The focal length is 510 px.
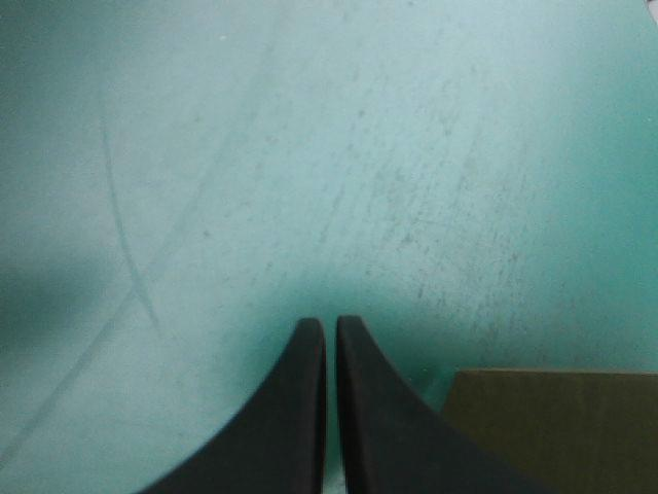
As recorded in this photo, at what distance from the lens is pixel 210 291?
0.756ft

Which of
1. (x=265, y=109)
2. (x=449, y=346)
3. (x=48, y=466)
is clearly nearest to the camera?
(x=48, y=466)

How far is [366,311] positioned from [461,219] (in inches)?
4.10

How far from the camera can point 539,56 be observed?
0.416m

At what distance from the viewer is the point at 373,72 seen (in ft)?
0.994

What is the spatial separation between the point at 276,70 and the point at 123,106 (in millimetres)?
80

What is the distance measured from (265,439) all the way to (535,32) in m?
0.428

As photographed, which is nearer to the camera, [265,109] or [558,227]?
[265,109]

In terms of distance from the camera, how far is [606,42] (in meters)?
0.493

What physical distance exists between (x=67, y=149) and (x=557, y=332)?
1.261 ft

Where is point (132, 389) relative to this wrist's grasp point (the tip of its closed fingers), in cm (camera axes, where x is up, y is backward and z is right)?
(-3.6, -8.7, -8.0)

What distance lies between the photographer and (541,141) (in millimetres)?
415

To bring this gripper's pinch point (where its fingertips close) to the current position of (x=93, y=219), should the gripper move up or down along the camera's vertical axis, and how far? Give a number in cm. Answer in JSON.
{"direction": "up", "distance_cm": 3.2}

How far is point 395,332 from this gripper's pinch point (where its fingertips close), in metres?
0.190

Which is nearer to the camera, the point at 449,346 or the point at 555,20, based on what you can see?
the point at 449,346

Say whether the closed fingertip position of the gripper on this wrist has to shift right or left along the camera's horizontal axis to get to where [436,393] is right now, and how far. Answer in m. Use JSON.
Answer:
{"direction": "right", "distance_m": 0.069}

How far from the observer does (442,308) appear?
33.0 centimetres

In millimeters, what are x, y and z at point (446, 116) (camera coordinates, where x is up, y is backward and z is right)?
(70, -342, 82)

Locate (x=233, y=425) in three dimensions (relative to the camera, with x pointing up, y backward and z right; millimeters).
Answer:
(-30, -75, -13)

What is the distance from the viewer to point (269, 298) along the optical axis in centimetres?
25.1

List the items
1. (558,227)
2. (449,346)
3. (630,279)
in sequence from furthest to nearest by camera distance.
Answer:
(630,279)
(558,227)
(449,346)

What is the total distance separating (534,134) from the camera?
408mm

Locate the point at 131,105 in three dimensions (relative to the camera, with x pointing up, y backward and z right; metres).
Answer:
(0.048, -0.213, -0.081)

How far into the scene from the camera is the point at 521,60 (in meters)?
0.401

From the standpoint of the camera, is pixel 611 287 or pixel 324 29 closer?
pixel 324 29

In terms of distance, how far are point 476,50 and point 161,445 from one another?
1.038ft

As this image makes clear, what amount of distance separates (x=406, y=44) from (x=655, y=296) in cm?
41.8
